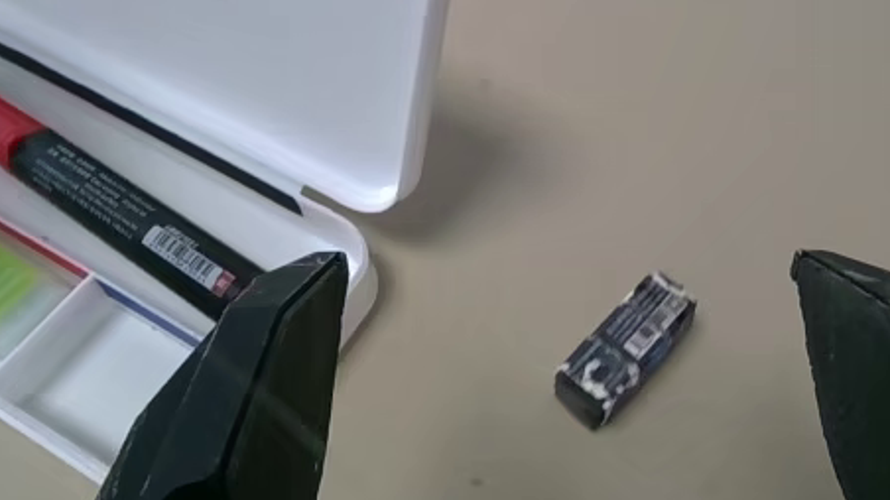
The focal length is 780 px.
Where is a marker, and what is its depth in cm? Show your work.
Position in the image: (103, 201)
Edges: (85, 225), (118, 176)
Apparent span = √((118 − 85)² + (225 − 176)²) = 59 px
True span ≈ 1.6 cm
Depth = focal length × true span / apparent span = 780 × 1.6 / 59 = 21.2 cm
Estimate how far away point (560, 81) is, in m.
0.262
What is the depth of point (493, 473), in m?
0.190
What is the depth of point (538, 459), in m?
0.192
